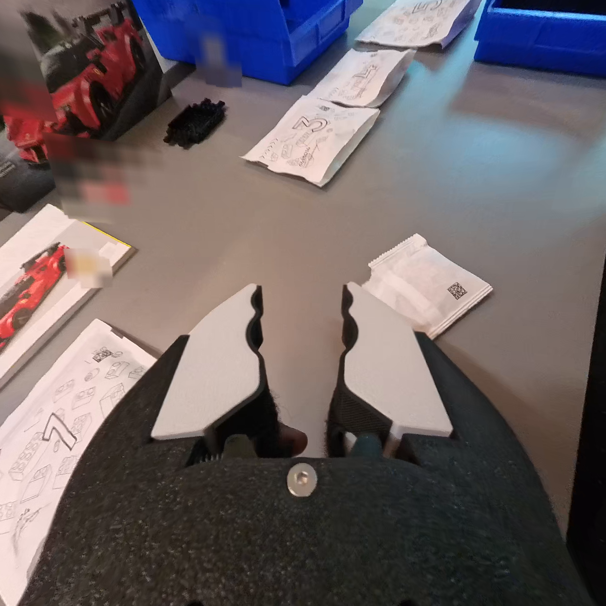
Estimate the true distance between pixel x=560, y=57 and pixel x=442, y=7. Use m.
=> ~0.19 meters
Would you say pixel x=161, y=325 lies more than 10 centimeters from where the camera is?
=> Yes.
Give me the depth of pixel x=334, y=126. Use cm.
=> Looks like 28 centimeters.
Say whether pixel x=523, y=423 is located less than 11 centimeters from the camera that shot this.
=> No.
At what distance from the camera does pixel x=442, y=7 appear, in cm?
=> The depth is 37 centimeters.
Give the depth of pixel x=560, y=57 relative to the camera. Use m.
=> Somewhere near 0.30 meters.
